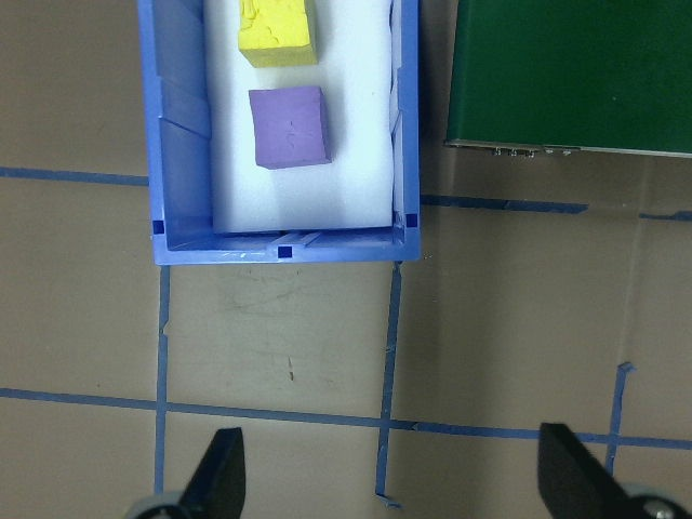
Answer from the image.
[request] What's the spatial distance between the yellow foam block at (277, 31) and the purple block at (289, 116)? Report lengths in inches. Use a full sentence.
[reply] The yellow foam block at (277, 31) and the purple block at (289, 116) sit about 2.6 in from each other.
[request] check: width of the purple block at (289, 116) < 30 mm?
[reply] no
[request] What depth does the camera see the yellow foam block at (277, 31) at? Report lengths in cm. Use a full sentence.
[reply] The camera is separated from the yellow foam block at (277, 31) by 40.6 cm.
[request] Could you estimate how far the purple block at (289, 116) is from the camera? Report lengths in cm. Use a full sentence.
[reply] The z-distance from the camera to the purple block at (289, 116) is 41.7 cm.
